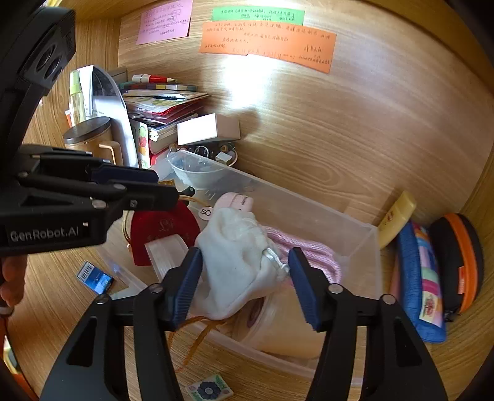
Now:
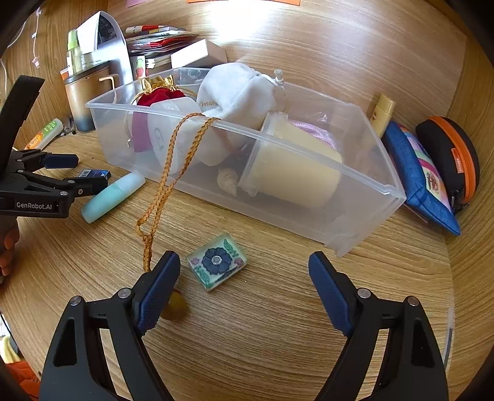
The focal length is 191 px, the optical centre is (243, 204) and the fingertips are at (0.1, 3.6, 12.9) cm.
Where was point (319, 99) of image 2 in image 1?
[334, 220]
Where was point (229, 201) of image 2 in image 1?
[225, 340]
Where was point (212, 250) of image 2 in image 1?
[205, 383]
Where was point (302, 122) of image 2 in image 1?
[311, 241]
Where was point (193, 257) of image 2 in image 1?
[190, 385]
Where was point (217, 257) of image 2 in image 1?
[209, 389]
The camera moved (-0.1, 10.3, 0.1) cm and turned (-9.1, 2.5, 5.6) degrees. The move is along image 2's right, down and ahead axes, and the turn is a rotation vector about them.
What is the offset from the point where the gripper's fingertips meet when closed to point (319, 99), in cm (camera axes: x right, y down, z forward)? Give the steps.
Match in image 1: (334, 220)
Lens distortion: too large to triangulate
Estimated depth ≈ 19.2 cm
Right of the camera ≈ 9.1 cm
Down from the camera ≈ -12.7 cm
From the fingertips = (right, down, depth) - fingertips = (9.1, -12.7, 19.2) - (0.1, 3.6, 12.9) = (9.0, -16.3, 6.3) cm
Is that point where the fingertips would close? no
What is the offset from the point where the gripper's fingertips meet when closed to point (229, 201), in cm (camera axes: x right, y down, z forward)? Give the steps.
Match in image 1: (225, 340)
Lens distortion: too large to triangulate
Estimated depth ≈ 14.3 cm
Right of the camera = (x - centre x) × depth / focal length = (229 - 243) × 14.3 / 191 = -1.0 cm
Down from the camera = (y - centre y) × depth / focal length = (201 - 204) × 14.3 / 191 = -0.2 cm
From the fingertips = (right, down, depth) - fingertips = (-1.0, -0.2, 14.3) - (0.1, 3.6, 12.9) = (-1.1, -3.8, 1.4) cm
Is that point where the fingertips would close? no
